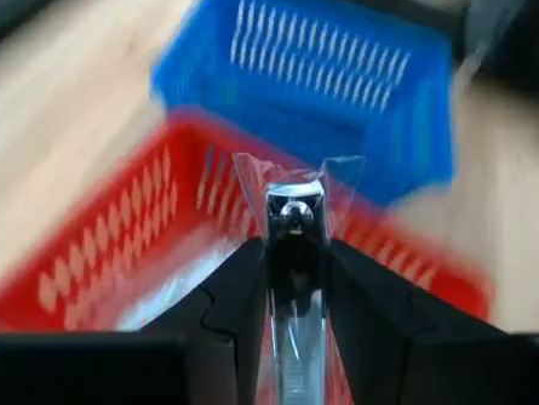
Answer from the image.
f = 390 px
**Question:** Is the red basket at (132, 241) to the gripper's left or to its right?
**Answer:** Left

**Question:** Aligning with the wrapped nail clipper at (293, 230). Lateral correction? Vertical correction?
**Answer:** Left 0.2 cm, up 1.4 cm

**Question:** Align with the blue basket at (308, 72): left or right?
**Answer:** Right

**Question:** How far does the wrapped nail clipper at (293, 230) lie from the point of view of this shot?
**Answer:** 9.4 cm

